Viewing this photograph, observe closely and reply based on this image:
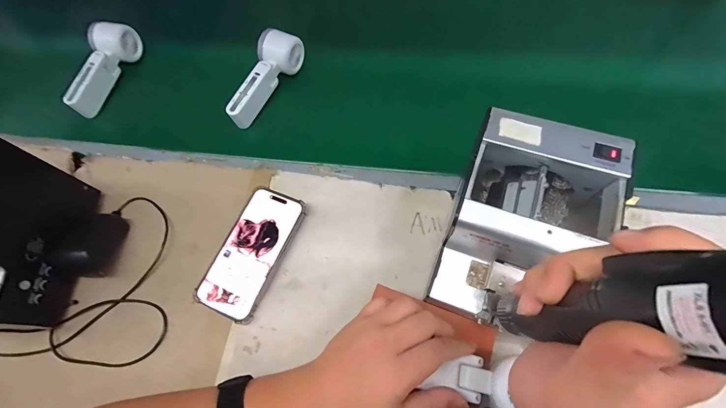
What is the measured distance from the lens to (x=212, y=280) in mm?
401

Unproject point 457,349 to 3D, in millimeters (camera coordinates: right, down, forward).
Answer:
(85, 130, 293)

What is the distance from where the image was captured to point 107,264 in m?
0.436

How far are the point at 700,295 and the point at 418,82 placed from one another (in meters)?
0.750

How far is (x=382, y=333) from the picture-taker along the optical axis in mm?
291

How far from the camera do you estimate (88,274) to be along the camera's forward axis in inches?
16.65

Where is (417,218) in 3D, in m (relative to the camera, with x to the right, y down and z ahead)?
(0.069, 0.018, 0.418)

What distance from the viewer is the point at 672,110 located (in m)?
0.749

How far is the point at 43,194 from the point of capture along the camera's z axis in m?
0.396

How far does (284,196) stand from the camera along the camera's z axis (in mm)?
437

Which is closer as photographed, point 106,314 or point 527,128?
point 527,128

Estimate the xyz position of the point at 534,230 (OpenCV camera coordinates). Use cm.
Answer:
(13.5, 2.1, 25.7)

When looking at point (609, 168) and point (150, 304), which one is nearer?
point (609, 168)

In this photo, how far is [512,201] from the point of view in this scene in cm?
29.6

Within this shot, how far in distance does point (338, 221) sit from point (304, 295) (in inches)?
3.92

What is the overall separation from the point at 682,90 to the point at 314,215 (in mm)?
871

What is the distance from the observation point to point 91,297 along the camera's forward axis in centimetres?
43.0

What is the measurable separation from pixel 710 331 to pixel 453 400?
8.69 inches

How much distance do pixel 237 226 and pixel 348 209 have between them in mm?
146

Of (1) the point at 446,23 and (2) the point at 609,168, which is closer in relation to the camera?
(2) the point at 609,168

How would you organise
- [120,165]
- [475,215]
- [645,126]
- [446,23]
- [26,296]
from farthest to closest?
[645,126], [446,23], [120,165], [26,296], [475,215]

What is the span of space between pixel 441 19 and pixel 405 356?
0.670 m

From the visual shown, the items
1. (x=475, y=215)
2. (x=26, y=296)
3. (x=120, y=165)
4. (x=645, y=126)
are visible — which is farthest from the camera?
(x=645, y=126)
